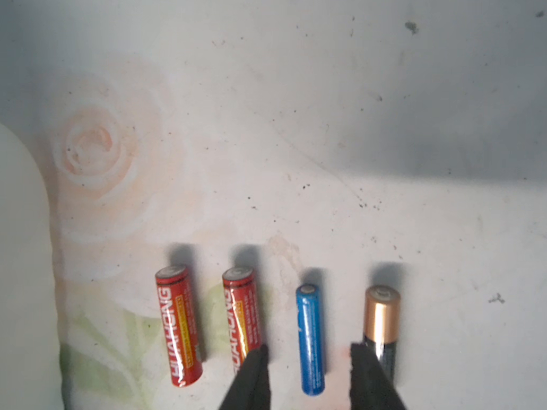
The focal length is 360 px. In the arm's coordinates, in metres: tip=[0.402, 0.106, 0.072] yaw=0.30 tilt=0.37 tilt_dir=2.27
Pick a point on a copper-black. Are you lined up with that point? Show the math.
Copper-black: at (382, 313)
Spot straight below the gripper: (319, 261)
Gap right in the picture ≈ 0.026 m
Gap up in the picture ≈ -0.013 m
Picture right, in the arm's axes = (cos(yaw), sin(yaw)) = (cos(0.30), sin(0.30)) = (0.955, 0.296)
Picture up, in the arm's axes = (-sin(yaw), cos(yaw)) = (-0.296, 0.955)
Move = gap right × picture right + gap up × picture up = 0.026 × (0.955, 0.296) + (-0.013) × (-0.296, 0.955) = (0.029, -0.005) m
Goal = tip + move = (0.402, 0.106) + (0.029, -0.005) = (0.431, 0.101) m
Length of the move = √(0.029² + (-0.005)²) = 0.029 m
Lined up (within 0.02 m)? 0.029 ≥ 0.02, so no
